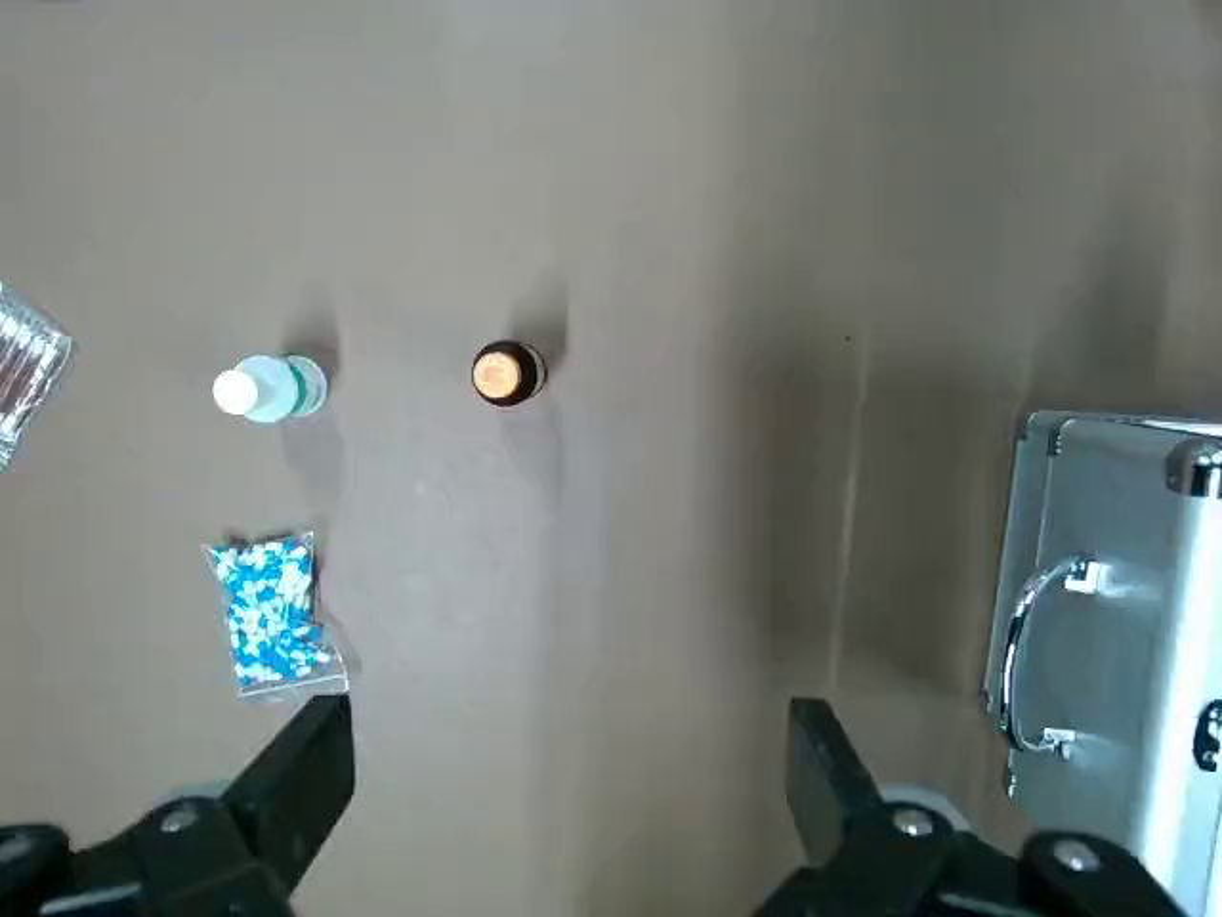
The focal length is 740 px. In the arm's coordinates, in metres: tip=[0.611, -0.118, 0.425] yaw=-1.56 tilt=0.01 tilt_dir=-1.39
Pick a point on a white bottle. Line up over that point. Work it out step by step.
White bottle: pixel (264, 390)
Where the gripper would land: (604, 466)
Offset right in the image: about -0.224 m
Offset up in the image: about 0.061 m
Image right, in the arm's axes = (cos(yaw), sin(yaw)) = (cos(-1.56), sin(-1.56)) = (0.011, -1.000)
Image up, in the arm's axes = (-sin(yaw), cos(yaw)) = (1.000, 0.011)
Move = offset right * image right + offset up * image up = -0.224 * (0.011, -1.000) + 0.061 * (1.000, 0.011) = (0.059, 0.225) m
New position = tip + move = (0.611, -0.118) + (0.059, 0.225) = (0.670, 0.107) m
Distance to move = sqrt(0.059^2 + 0.225^2) = 0.233 m
Lined up before moving (within 0.02 m)? 0.233 >= 0.02, so no
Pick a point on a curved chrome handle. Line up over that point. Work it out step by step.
Curved chrome handle: pixel (1075, 572)
Where the gripper would land: (604, 466)
Offset right in the image: about 0.256 m
Offset up in the image: about -0.037 m
Image right, in the arm's axes = (cos(yaw), sin(yaw)) = (cos(-1.56), sin(-1.56)) = (0.011, -1.000)
Image up, in the arm's axes = (-sin(yaw), cos(yaw)) = (1.000, 0.011)
Move = offset right * image right + offset up * image up = 0.256 * (0.011, -1.000) + (-0.037) * (1.000, 0.011) = (-0.034, -0.256) m
New position = tip + move = (0.611, -0.118) + (-0.034, -0.256) = (0.577, -0.374) m
Distance to move = sqrt((-0.034)^2 + (-0.256)^2) = 0.258 m
Lined up before moving (within 0.02 m)? 0.258 >= 0.02, so no
